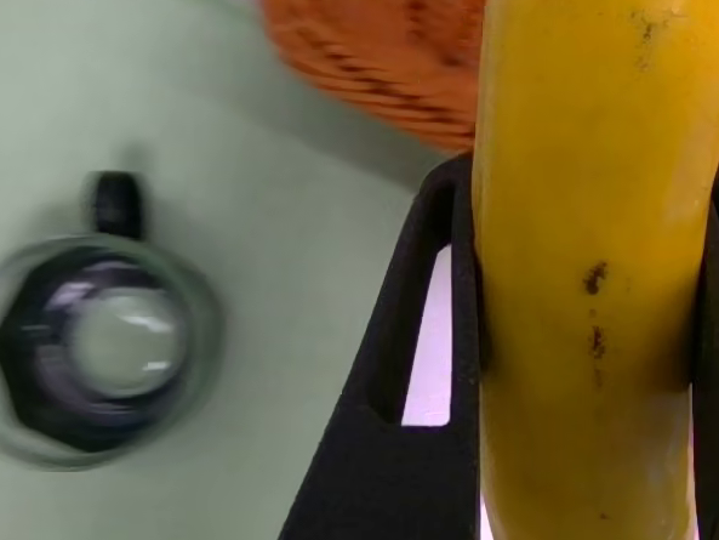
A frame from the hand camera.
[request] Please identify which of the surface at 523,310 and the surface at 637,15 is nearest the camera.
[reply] surface at 637,15
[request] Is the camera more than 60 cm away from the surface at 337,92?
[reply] No
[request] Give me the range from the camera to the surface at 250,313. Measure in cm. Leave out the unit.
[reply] 32.4
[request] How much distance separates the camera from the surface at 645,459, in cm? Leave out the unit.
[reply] 10.0
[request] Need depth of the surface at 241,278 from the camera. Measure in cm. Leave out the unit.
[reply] 32.4
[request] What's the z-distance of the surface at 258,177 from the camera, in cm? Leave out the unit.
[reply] 32.5
